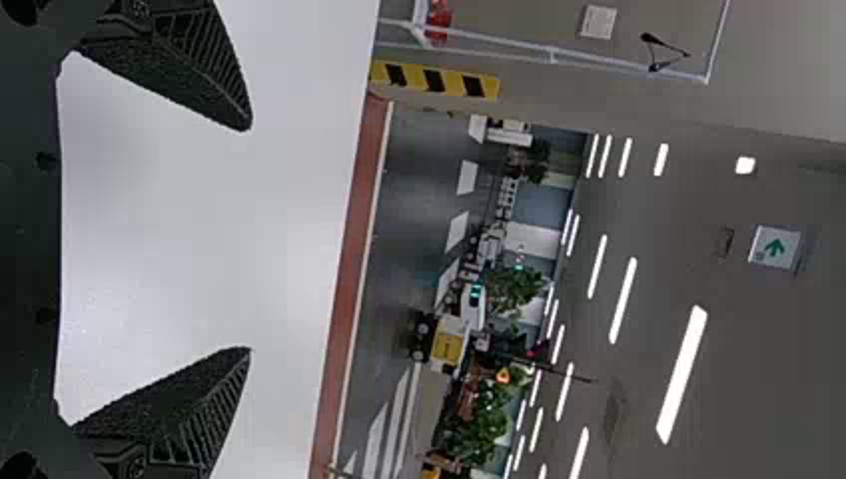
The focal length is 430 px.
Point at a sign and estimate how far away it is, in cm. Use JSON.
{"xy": [777, 242], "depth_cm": 255.0}
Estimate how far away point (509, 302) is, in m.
9.14
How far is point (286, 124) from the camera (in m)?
0.38
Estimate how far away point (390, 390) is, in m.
5.05
